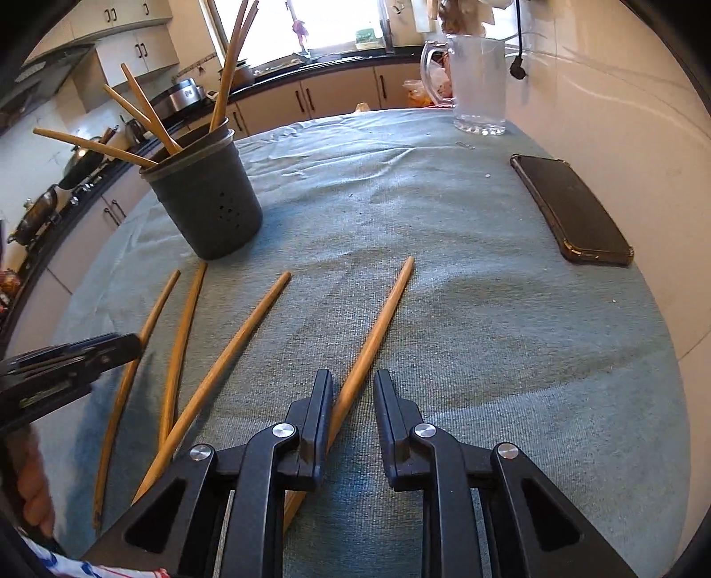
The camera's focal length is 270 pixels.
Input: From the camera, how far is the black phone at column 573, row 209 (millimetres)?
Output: Roughly 166 millimetres.
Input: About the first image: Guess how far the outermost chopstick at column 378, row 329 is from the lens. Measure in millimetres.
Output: I'd say 142 millimetres.
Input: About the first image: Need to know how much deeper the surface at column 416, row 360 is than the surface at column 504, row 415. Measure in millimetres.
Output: 26 millimetres more distance.
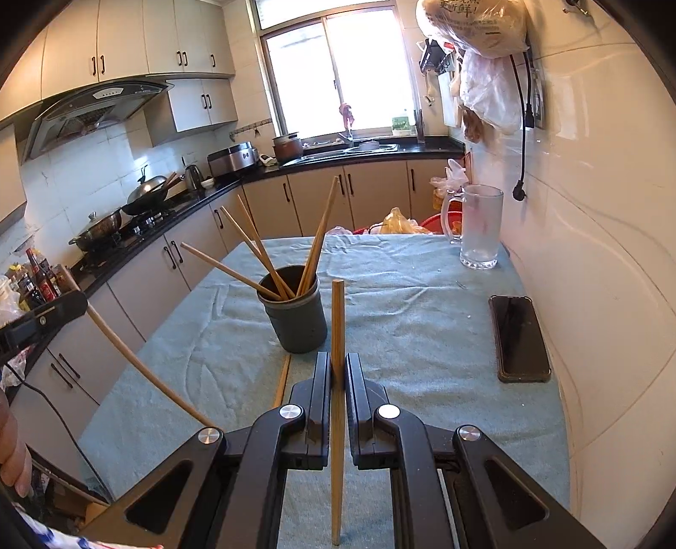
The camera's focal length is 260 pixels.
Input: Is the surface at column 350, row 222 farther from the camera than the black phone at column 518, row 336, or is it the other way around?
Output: I think the surface at column 350, row 222.
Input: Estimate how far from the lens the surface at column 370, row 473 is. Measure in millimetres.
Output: It's 203 millimetres away.
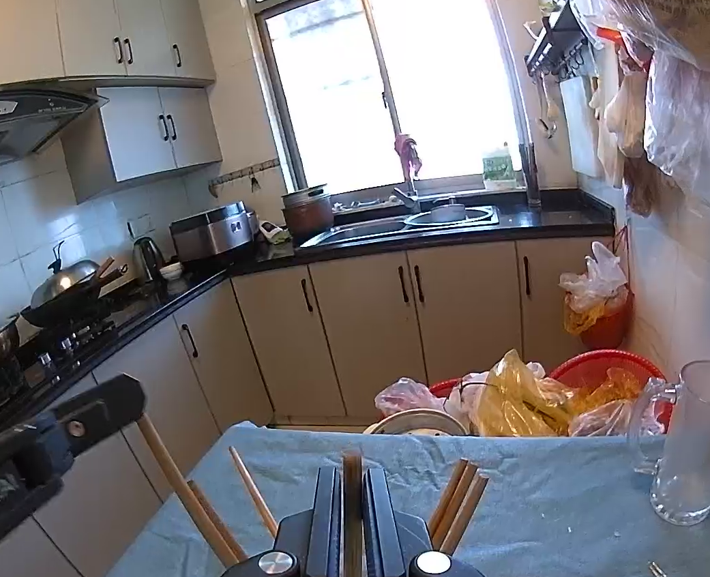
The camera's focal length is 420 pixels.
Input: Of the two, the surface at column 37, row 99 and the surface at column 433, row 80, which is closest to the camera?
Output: That would be the surface at column 37, row 99.
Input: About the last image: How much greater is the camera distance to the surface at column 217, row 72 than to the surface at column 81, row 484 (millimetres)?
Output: It's 1059 millimetres deeper.
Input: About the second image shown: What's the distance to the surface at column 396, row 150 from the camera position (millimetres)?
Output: It's roughly 1420 millimetres from the lens.
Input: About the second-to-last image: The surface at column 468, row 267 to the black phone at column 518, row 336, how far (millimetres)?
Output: That's roughly 198 millimetres.
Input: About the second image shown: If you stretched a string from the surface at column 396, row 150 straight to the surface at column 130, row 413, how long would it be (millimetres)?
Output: Close to 1649 millimetres.
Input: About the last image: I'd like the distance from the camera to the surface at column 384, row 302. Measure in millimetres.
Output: Around 1494 millimetres.
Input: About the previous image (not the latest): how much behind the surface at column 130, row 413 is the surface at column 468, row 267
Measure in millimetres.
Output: by 194 millimetres
